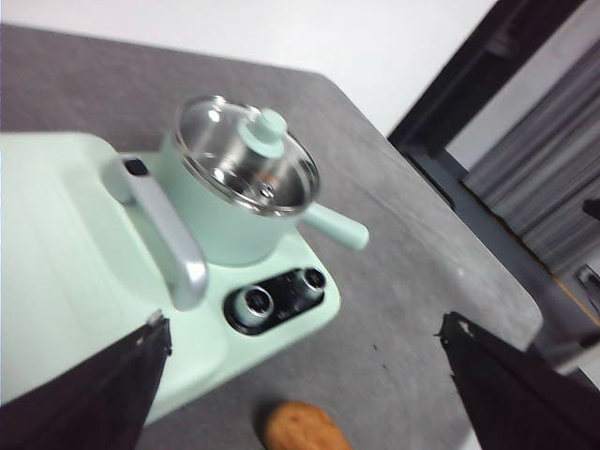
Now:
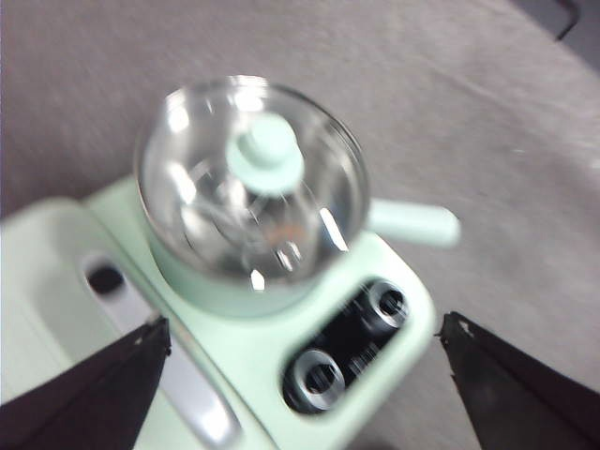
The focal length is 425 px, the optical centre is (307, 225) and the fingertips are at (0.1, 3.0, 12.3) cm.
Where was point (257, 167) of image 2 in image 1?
[257, 139]
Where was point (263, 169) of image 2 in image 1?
[261, 141]
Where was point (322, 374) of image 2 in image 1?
[261, 301]
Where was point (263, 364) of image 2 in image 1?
[213, 289]
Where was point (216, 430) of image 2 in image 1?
[195, 272]
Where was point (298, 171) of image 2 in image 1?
[281, 152]
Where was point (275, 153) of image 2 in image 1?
[274, 129]
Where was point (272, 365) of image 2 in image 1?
[219, 292]
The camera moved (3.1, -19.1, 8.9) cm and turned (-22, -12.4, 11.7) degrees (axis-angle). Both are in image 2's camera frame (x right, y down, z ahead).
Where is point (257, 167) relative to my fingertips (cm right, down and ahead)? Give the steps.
In image 1: (257, 139)
Lens distortion: small
Corrected for the turn = (257, 139) rotated by (22, 12.4, -11.7) degrees = (311, -49)
Parallax in y = -49 - 167 = -216 px
Pixels from centre = -49 - 225 = -274 px
Depth = (focal length * move down - pixels from centre * move ahead) / parallax = (425 * (-19.1) - (-274) * 8.9) / (-216) = (-8117.5 - (-2438.6)) / (-216) = -5678.9 / (-216) = 26.3 cm
Right of the camera = (x - centre x) * depth / focal length = (257 - 307) * 26.3 / 425 = -3.1 cm
Down from the camera = (y - centre y) * depth / focal length = (167 - 225) * 26.3 / 425 = -3.6 cm
From the fingertips = (right, down, depth) - fingertips = (-3.1, -3.6, 26.3) - (0.1, 3.0, 12.3) = (-3.2, -6.6, 14.0) cm
Would the fingertips close on that exact spot? no
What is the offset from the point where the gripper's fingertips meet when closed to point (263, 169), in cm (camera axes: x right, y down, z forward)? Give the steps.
In image 1: (261, 141)
Lens distortion: small
Corrected for the turn = (261, 141) rotated by (22, 12.4, -11.7) degrees = (316, -48)
Parallax in y = -48 - 169 = -217 px
Pixels from centre = -48 - 225 = -273 px
Depth = (focal length * move down - pixels from centre * move ahead) / parallax = (425 * (-19.1) - (-273) * 8.9) / (-217) = (-8117.5 - (-2429.7)) / (-217) = -5687.8 / (-217) = 26.2 cm
Right of the camera = (x - centre x) * depth / focal length = (263 - 307) * 26.2 / 425 = -2.7 cm
Down from the camera = (y - centre y) * depth / focal length = (169 - 225) * 26.2 / 425 = -3.5 cm
From the fingertips = (right, down, depth) - fingertips = (-2.7, -3.5, 26.2) - (0.1, 3.0, 12.3) = (-2.8, -6.5, 13.9) cm
Would the fingertips close on that exact spot? no
